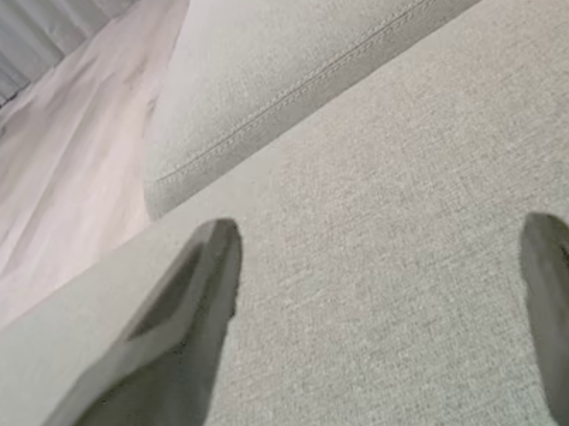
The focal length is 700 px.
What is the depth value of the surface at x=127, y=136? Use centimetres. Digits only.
208.0
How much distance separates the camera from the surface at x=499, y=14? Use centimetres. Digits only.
35.0
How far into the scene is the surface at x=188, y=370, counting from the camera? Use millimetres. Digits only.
86
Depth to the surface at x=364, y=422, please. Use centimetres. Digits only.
20.7
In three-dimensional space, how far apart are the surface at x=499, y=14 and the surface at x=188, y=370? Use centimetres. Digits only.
31.6
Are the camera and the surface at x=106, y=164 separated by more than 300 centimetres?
No.
